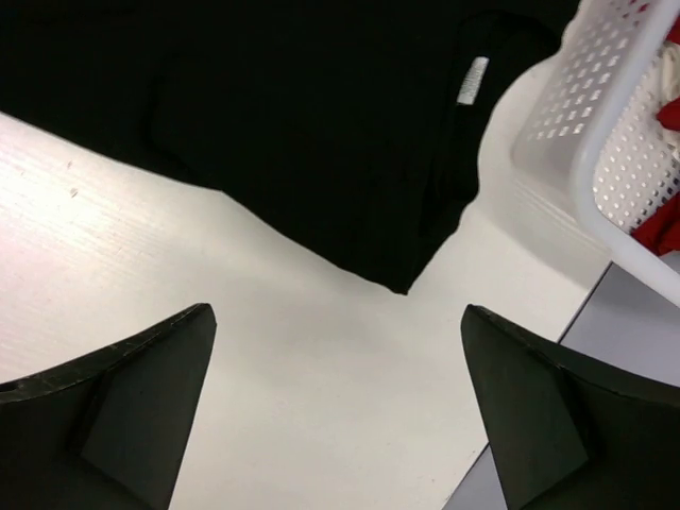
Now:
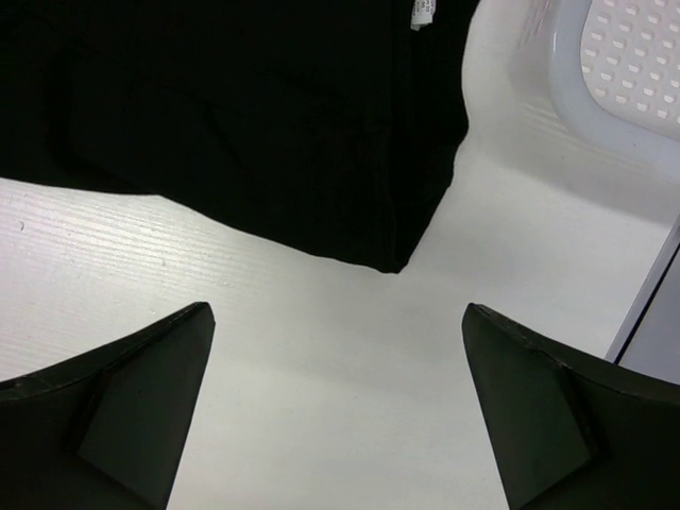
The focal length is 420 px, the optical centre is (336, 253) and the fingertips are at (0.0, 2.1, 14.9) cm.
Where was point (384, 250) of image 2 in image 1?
[402, 275]
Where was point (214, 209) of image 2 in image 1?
[268, 213]
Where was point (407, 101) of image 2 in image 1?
[440, 160]
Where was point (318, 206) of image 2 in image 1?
[357, 228]
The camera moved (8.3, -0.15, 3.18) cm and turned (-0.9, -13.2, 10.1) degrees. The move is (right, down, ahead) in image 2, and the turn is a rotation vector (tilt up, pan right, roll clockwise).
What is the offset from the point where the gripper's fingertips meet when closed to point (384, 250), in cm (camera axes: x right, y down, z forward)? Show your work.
In image 1: (402, 275)
Lens distortion: small
With the camera's turn undone = (402, 275) rotated by (0.9, 13.2, -10.1) degrees = (509, 248)
Parallax in x = 509 − 384 = 125 px
Pixels from centre = 509 − 336 = 173 px
Depth = (focal length × move right − pixels from centre × move ahead) / parallax = (420 × 8.3 − 173 × 3.18) / 125 = (3486 − 550.14) / 125 = 2935.86 / 125 = 23.5 cm
Right of the camera = (x − centre x) × depth / focal length = (384 − 336) × 23.5 / 420 = 2.7 cm
Down from the camera = (y − centre y) × depth / focal length = (250 − 253) × 23.5 / 420 = -0.2 cm
From the fingertips = (right, down, depth) − fingertips = (2.7, -0.2, 23.5) − (0.0, 2.1, 14.9) = (2.7, -2.3, 8.6) cm
Between the fingers? no
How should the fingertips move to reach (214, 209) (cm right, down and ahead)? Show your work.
In image 1: (268, 213)
Lens distortion: small
With the camera's turn undone = (268, 213) rotated by (0.9, 13.2, -10.1) degrees = (358, 211)
Parallax in x = 358 − 214 = 144 px
Pixels from centre = 358 − 336 = 22 px
Depth = (focal length × move right − pixels from centre × move ahead) / parallax = (420 × 8.3 − 22 × 3.18) / 144 = (3486 − 69.96) / 144 = 3416.04 / 144 = 23.7 cm
Right of the camera = (x − centre x) × depth / focal length = (214 − 336) × 23.7 / 420 = -6.9 cm
Down from the camera = (y − centre y) × depth / focal length = (209 − 253) × 23.7 / 420 = -2.5 cm
From the fingertips = (right, down, depth) − fingertips = (-6.9, -2.5, 23.7) − (0.0, 2.1, 14.9) = (-6.9, -4.6, 8.8) cm
Between the fingers? no
